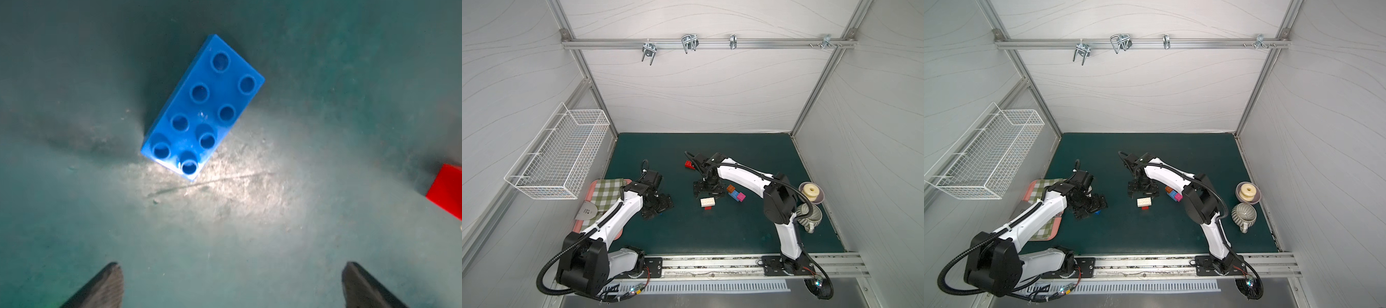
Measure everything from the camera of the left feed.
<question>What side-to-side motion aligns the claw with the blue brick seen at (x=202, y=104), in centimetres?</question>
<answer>Around 1.4 cm left.</answer>
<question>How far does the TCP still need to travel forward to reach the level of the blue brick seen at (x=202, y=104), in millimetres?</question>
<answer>44 mm forward.</answer>
